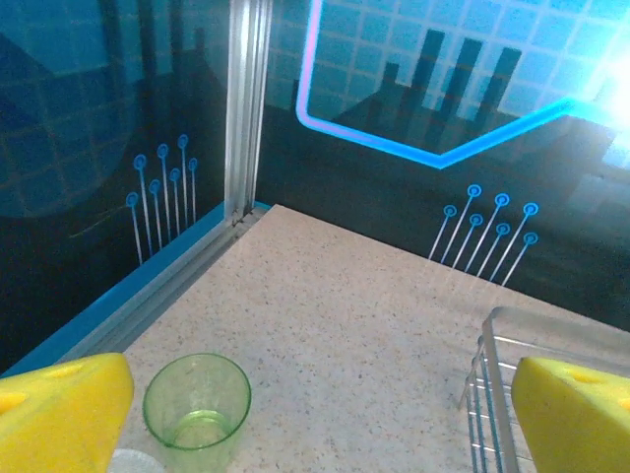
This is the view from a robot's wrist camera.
<question>I need the depth offset of the spot at 215,56 relative to the pale green cup at pixel 197,399, please. Report lengths in cm. Answer in a sentence.</question>
<answer>The camera's distance to the spot at 215,56 is greater than its distance to the pale green cup at pixel 197,399 by 15.4 centimeters.</answer>
<question>I need the depth offset of the spot at 165,182 relative to the spot at 214,402, please. Report lengths in cm. Answer in a sentence.</question>
<answer>The camera's distance to the spot at 165,182 is greater than its distance to the spot at 214,402 by 14.9 centimeters.</answer>
<question>I need the depth offset of the spot at 514,263 relative to the spot at 317,441, please. Report lengths in cm. Answer in a sentence.</question>
<answer>The camera's distance to the spot at 514,263 is greater than its distance to the spot at 317,441 by 20.2 centimeters.</answer>
<question>I need the depth offset of the spot at 358,33 relative to the spot at 59,56, please. Report lengths in cm. Answer in a sentence.</question>
<answer>The camera's distance to the spot at 358,33 is greater than its distance to the spot at 59,56 by 17.4 centimeters.</answer>
